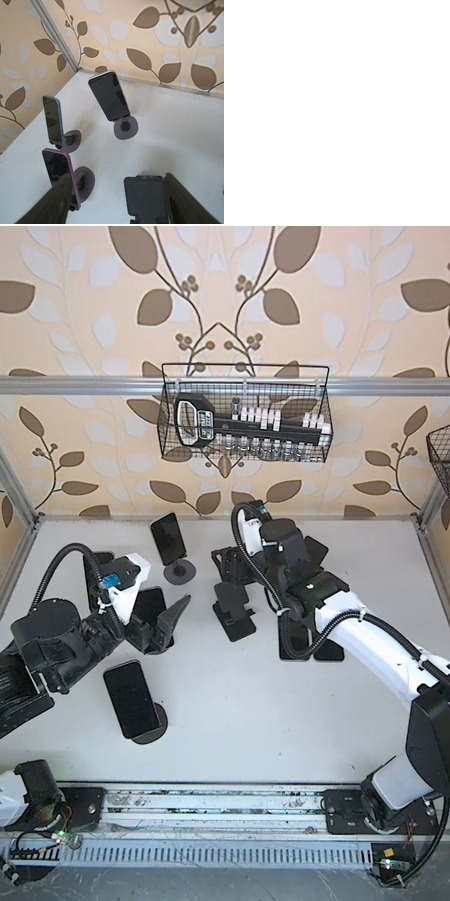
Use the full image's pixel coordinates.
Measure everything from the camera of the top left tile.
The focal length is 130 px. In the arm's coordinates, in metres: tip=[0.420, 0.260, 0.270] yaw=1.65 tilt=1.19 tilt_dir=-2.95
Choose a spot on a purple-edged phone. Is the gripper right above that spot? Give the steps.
Purple-edged phone: pixel (58, 170)
Going straight down, the gripper lands at: (141, 203)
Offset right in the picture: about -0.168 m
Offset up in the picture: about 0.058 m
Picture right, in the arm's axes = (cos(yaw), sin(yaw)) = (cos(1.65), sin(1.65)) = (-0.079, 0.997)
Picture up, in the arm's axes = (-sin(yaw), cos(yaw)) = (-0.997, -0.079)
Move = offset right * picture right + offset up * picture up = -0.168 * (-0.079, 0.997) + 0.058 * (-0.997, -0.079) = (-0.045, -0.172) m
Target = tip + move = (0.420, 0.260) + (-0.045, -0.172) = (0.375, 0.088) m
Distance to move = sqrt((-0.045)^2 + (-0.172)^2) = 0.178 m
Lined up (within 0.02 m)? 0.178 >= 0.02, so no
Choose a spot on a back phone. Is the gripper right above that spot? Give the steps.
Back phone: pixel (110, 97)
Going straight down, the gripper lands at: (141, 203)
Offset right in the picture: about -0.049 m
Offset up in the picture: about 0.212 m
Picture right, in the arm's axes = (cos(yaw), sin(yaw)) = (cos(1.65), sin(1.65)) = (-0.079, 0.997)
Picture up, in the arm's axes = (-sin(yaw), cos(yaw)) = (-0.997, -0.079)
Move = offset right * picture right + offset up * picture up = -0.049 * (-0.079, 0.997) + 0.212 * (-0.997, -0.079) = (-0.207, -0.066) m
Target = tip + move = (0.420, 0.260) + (-0.207, -0.066) = (0.213, 0.194) m
Distance to move = sqrt((-0.207)^2 + (-0.066)^2) = 0.217 m
Lined up (within 0.02 m)? 0.217 >= 0.02, so no
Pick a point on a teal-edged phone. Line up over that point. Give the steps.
Teal-edged phone: pixel (53, 118)
Going straight down, the gripper lands at: (141, 203)
Offset right in the picture: about -0.225 m
Offset up in the picture: about 0.193 m
Picture right, in the arm's axes = (cos(yaw), sin(yaw)) = (cos(1.65), sin(1.65)) = (-0.079, 0.997)
Picture up, in the arm's axes = (-sin(yaw), cos(yaw)) = (-0.997, -0.079)
Move = offset right * picture right + offset up * picture up = -0.225 * (-0.079, 0.997) + 0.193 * (-0.997, -0.079) = (-0.175, -0.240) m
Target = tip + move = (0.420, 0.260) + (-0.175, -0.240) = (0.245, 0.020) m
Distance to move = sqrt((-0.175)^2 + (-0.240)^2) = 0.297 m
Lined up already (within 0.02 m)? 0.297 >= 0.02, so no
